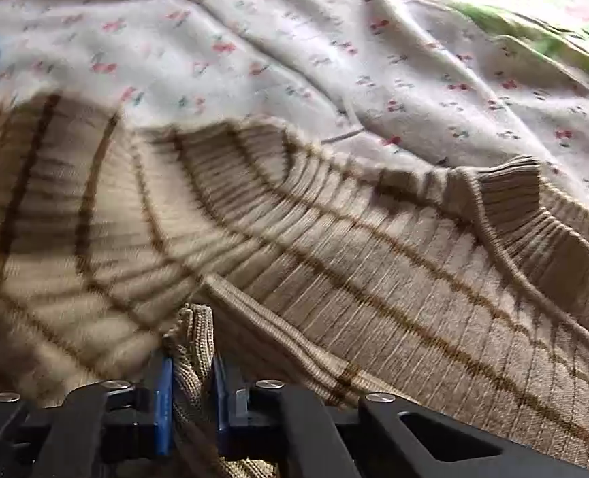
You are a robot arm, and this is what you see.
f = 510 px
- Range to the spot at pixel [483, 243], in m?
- Approximately 0.213 m
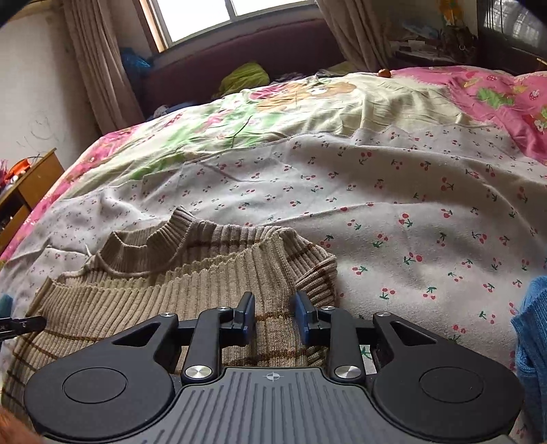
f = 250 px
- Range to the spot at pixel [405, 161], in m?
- Approximately 0.244 m
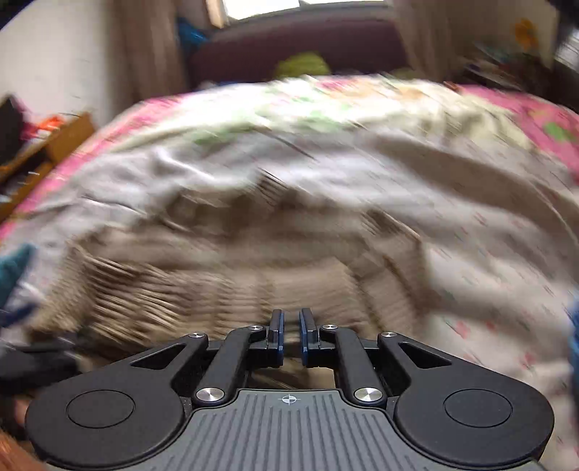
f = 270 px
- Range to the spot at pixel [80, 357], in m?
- Approximately 0.174 m
